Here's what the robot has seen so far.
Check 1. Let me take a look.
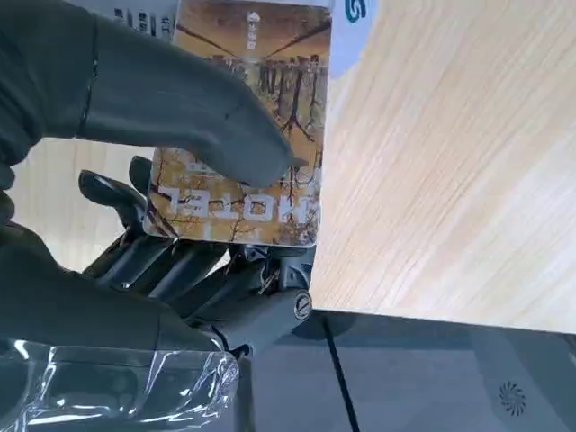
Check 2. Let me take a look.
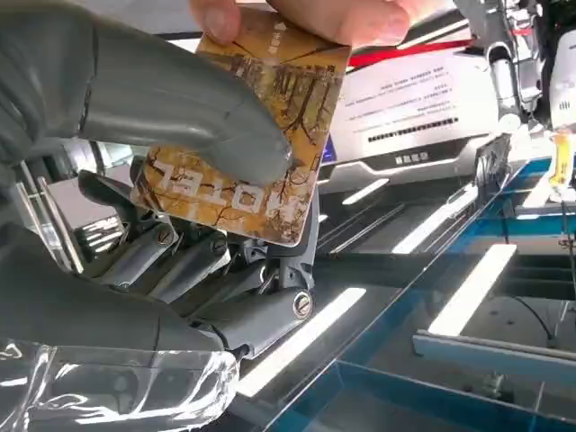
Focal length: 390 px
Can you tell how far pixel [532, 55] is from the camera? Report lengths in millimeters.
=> 1570
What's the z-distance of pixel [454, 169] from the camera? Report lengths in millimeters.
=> 6185
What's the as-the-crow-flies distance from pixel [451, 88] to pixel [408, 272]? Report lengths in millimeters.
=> 3982
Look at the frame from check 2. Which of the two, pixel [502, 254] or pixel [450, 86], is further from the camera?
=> pixel [450, 86]
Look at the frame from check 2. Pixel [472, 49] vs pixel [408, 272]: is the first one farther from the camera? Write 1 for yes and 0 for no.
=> 0
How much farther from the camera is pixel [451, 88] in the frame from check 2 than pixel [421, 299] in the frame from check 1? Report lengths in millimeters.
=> 5864
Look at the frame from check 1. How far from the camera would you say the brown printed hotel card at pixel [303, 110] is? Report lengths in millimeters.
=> 124
